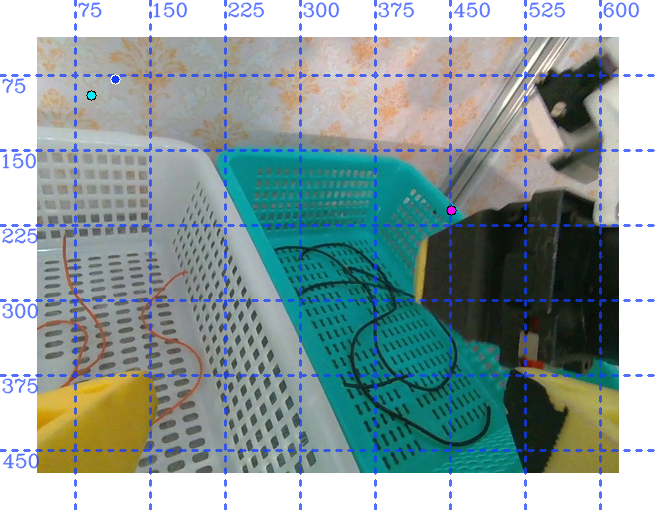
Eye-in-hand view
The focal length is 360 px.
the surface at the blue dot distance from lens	30cm
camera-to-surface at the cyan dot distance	30cm
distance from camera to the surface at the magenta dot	42cm
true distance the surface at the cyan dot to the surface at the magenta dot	38cm
